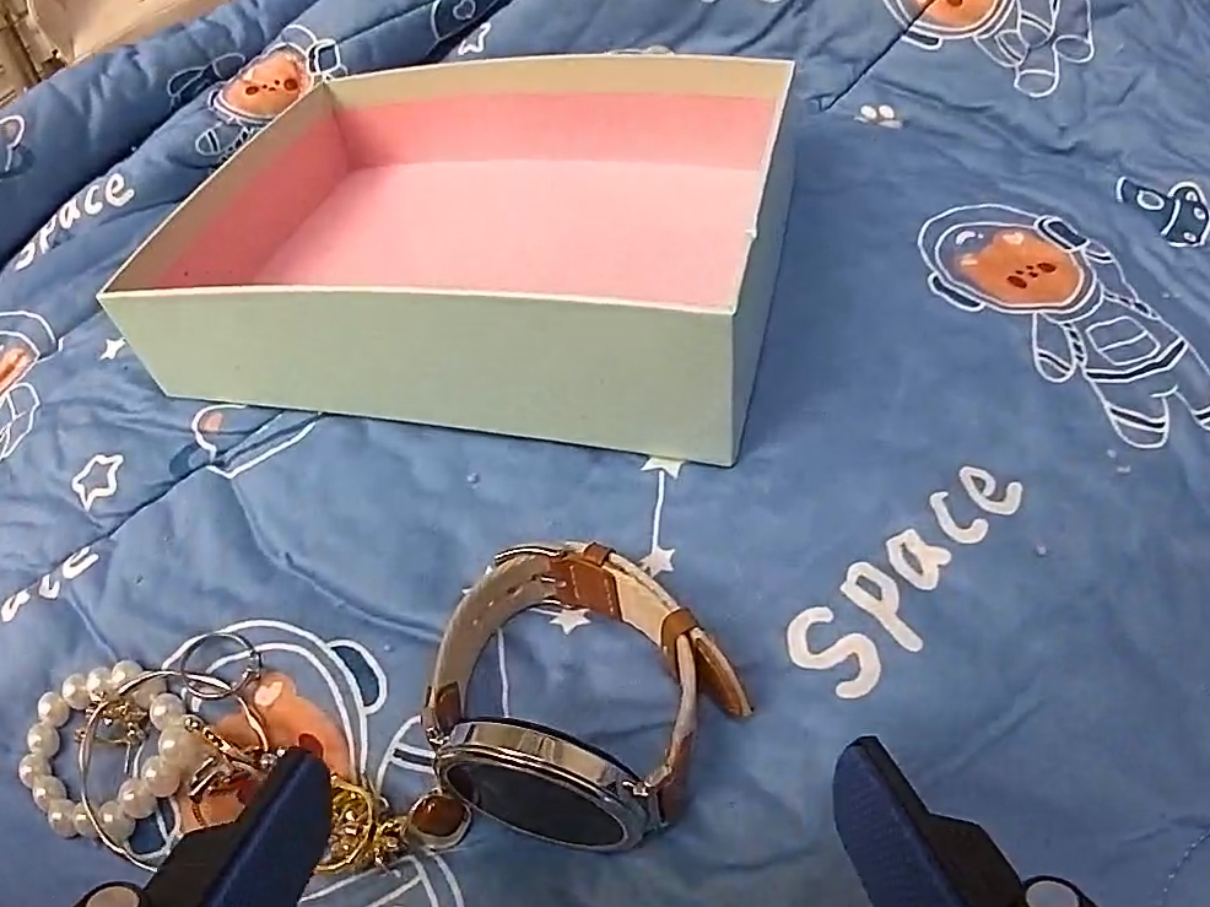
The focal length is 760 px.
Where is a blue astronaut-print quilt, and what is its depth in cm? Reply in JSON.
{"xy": [1149, 486], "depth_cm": 15.6}
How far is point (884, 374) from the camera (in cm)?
19.0
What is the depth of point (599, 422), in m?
0.182
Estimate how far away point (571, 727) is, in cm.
15.2
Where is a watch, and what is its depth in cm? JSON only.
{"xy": [535, 779], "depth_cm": 12.1}
